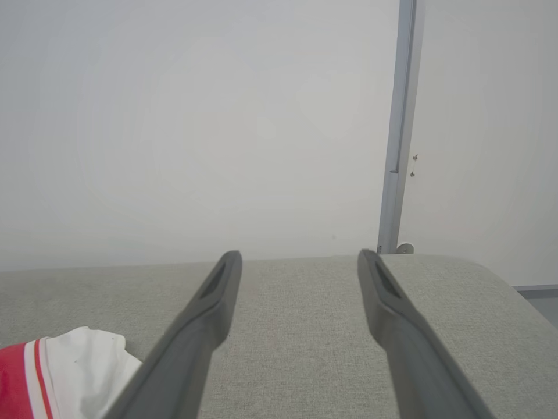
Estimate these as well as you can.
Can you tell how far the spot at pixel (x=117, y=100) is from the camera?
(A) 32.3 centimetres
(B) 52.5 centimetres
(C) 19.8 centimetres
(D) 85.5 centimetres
(B)

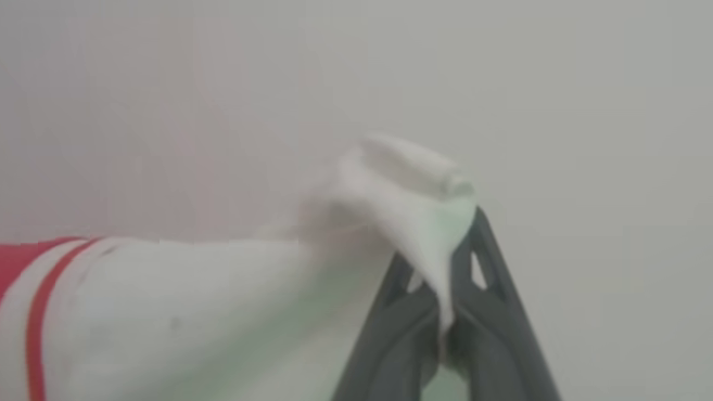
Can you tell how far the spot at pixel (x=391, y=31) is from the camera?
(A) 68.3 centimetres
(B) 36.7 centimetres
(B)

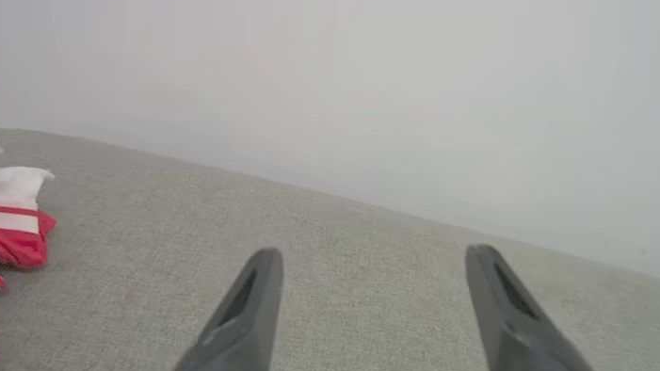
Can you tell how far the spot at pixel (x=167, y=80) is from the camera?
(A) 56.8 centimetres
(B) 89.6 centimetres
(A)

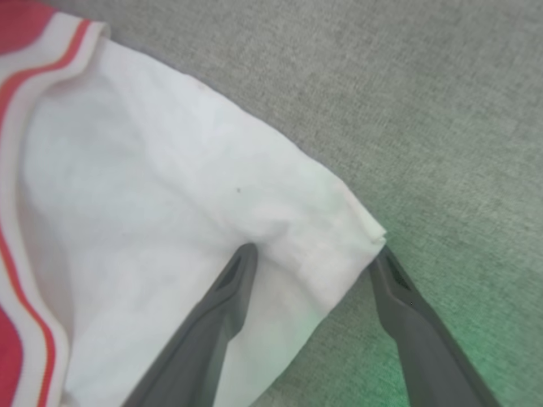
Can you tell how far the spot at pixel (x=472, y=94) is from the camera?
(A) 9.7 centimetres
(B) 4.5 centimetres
(A)

